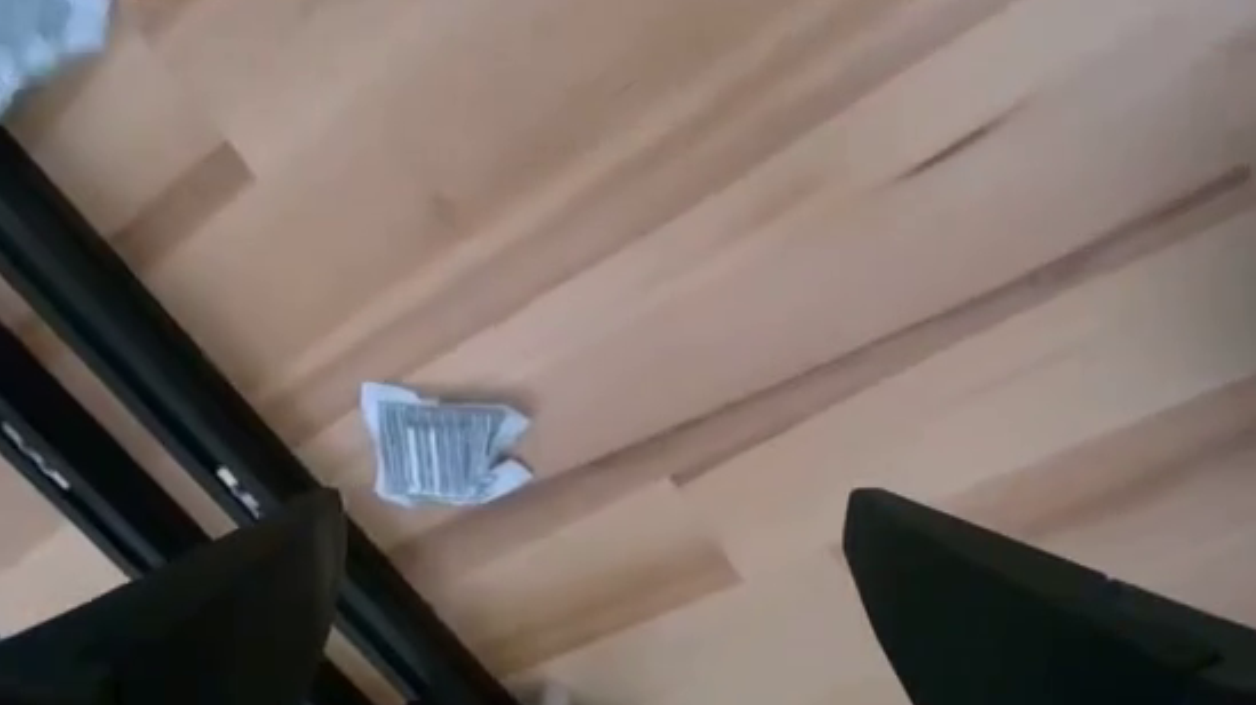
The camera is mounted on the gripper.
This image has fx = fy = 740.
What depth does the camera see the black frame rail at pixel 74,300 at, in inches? 8.3 inches.
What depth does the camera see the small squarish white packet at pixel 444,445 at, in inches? 9.0 inches.
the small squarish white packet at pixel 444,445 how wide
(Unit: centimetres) 4.5 centimetres.
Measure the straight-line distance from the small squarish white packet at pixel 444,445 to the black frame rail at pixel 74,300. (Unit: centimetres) 11.4 centimetres.
